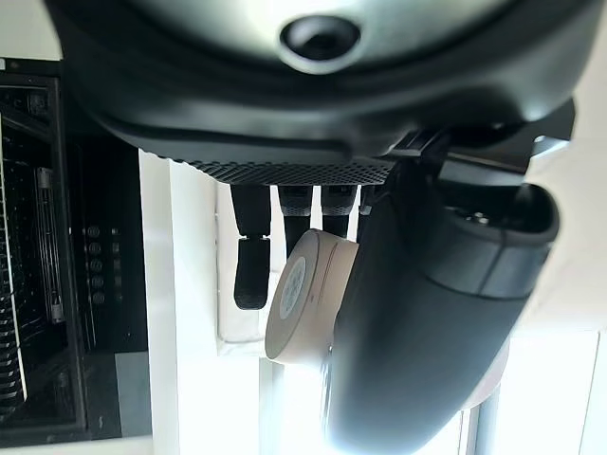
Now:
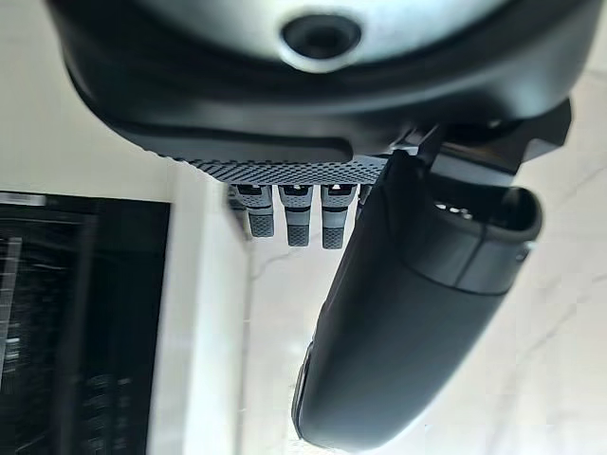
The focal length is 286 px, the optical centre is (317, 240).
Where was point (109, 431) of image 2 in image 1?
[106, 271]
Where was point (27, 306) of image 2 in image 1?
[8, 168]
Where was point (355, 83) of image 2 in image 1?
on the gripper
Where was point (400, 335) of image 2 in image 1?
on the gripper
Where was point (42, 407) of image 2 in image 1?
[40, 255]
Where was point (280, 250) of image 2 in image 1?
hidden
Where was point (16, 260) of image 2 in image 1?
out of view
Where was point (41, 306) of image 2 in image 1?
[21, 168]
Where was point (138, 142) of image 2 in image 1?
on the gripper
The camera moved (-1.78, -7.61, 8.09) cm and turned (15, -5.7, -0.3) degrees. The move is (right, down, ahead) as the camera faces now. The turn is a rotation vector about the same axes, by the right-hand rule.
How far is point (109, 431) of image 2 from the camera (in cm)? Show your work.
In image 1: (106, 271)
Lens distortion: small
With the camera's turn undone = (106, 271) rotated by (-15, 5.7, 0.3) degrees = (135, 345)
Shift in y = 345 − 431 = -86 px
Pixels from centre = 345 − 240 = 105 px
Depth = (focal length × move down − pixels from centre × move ahead) ÷ shift = (286 × (-7.61) − 105 × 8.09) ÷ (-86) = (-2176.46 − 849.45) ÷ (-86) = -3025.91 ÷ (-86) = 35.2 cm
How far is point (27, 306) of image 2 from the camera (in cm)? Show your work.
In image 1: (8, 168)
Lens distortion: too large to triangulate
Depth ≈ 35.6 cm
